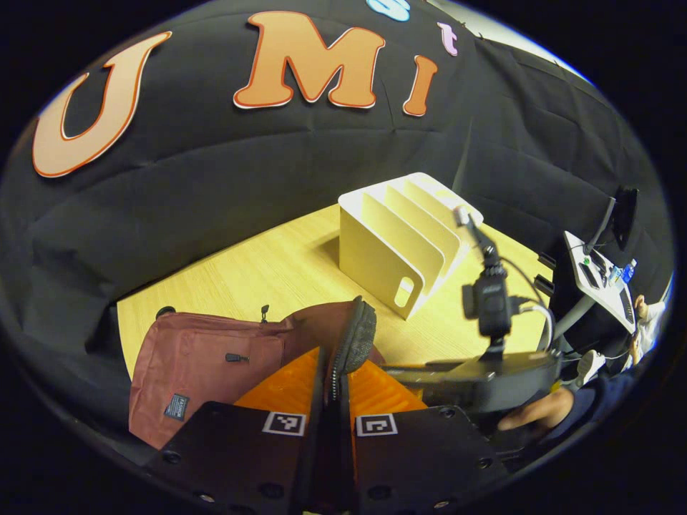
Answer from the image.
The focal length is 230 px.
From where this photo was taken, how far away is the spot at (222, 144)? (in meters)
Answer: 0.330 m.
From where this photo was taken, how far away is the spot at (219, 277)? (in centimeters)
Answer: Close to 47.6 cm.
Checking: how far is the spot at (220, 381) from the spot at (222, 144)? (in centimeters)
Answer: I get 44.2 cm.
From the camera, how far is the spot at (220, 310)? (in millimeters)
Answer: The depth is 407 mm.
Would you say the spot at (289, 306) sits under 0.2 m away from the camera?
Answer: No.
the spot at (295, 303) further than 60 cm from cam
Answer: No.
